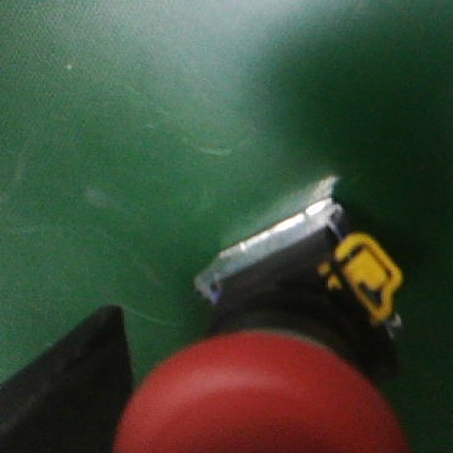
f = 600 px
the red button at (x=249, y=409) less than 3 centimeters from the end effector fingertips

no

